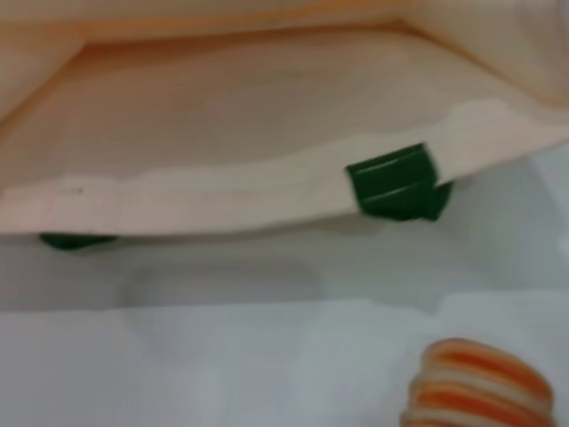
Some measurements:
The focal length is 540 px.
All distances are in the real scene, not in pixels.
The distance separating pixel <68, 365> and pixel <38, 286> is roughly 4.8 cm.
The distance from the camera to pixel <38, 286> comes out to 27.7 cm.
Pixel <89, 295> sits 27.5 cm from the camera.
